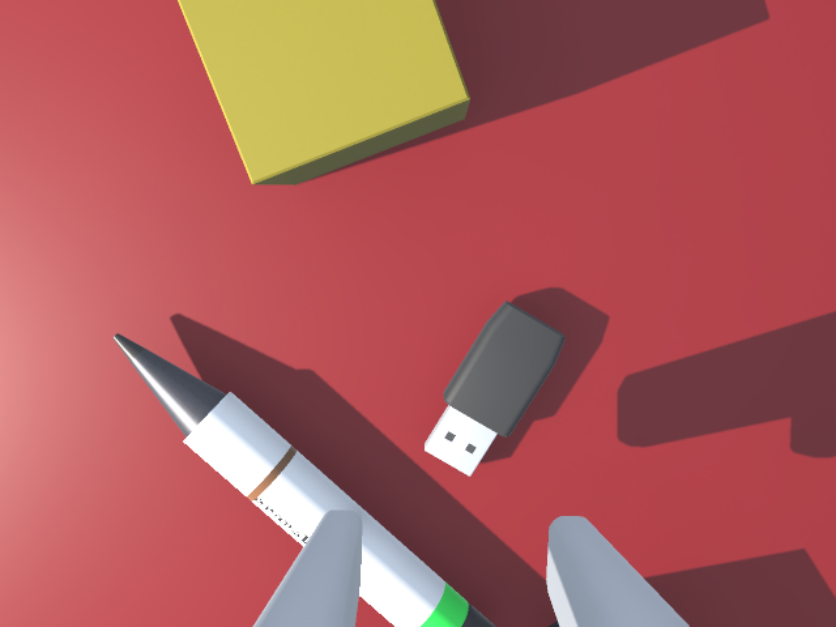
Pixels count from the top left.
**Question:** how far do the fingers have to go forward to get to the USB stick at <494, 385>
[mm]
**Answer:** It's 27 mm.

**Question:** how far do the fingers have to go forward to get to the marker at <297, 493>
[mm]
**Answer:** It's 24 mm.

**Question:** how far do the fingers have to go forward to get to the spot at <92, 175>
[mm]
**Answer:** It's 37 mm.

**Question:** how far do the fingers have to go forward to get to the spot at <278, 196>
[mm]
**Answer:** It's 36 mm.

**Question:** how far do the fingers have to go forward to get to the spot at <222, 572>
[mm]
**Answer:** It's 40 mm.

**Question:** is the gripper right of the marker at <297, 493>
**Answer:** Yep

